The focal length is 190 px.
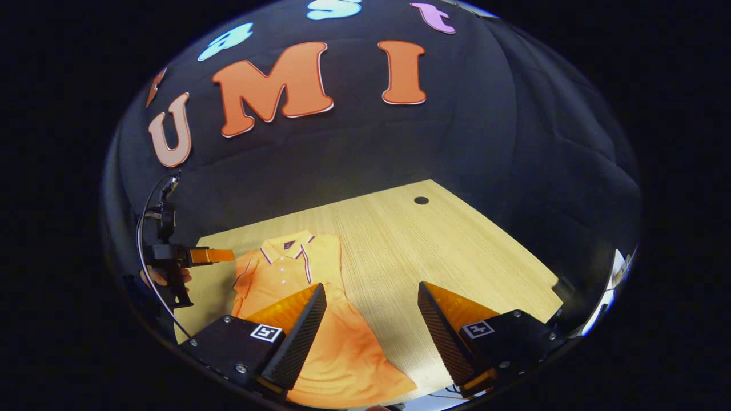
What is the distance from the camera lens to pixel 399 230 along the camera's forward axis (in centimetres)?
47.8

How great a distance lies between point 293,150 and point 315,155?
7.1 cm

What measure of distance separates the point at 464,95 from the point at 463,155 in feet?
0.909

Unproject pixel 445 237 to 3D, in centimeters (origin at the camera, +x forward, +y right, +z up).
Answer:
(42.3, 19.8, -7.7)

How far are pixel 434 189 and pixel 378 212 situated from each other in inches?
9.82

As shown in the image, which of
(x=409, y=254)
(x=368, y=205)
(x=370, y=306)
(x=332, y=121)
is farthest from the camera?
(x=368, y=205)

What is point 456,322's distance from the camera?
7.7cm

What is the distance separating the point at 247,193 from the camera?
1.780 feet

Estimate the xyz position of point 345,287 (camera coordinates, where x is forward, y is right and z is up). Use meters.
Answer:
(0.343, -0.044, -0.178)

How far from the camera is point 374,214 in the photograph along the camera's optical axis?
0.564m

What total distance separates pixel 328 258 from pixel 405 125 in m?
0.503

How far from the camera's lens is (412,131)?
541mm

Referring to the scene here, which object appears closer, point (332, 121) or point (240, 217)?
point (332, 121)

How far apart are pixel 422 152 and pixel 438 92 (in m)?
0.263

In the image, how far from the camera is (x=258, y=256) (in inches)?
17.29

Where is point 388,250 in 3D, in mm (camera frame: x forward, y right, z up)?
(419, 50, -107)

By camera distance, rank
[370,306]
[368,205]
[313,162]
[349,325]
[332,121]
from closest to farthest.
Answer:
[349,325] < [370,306] < [332,121] < [313,162] < [368,205]

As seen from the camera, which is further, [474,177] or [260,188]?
[474,177]

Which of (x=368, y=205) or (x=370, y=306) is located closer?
(x=370, y=306)

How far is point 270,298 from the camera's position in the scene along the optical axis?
0.314m

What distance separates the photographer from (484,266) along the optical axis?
31.7 centimetres

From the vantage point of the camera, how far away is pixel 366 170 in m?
0.611

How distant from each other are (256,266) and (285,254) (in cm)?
9.2
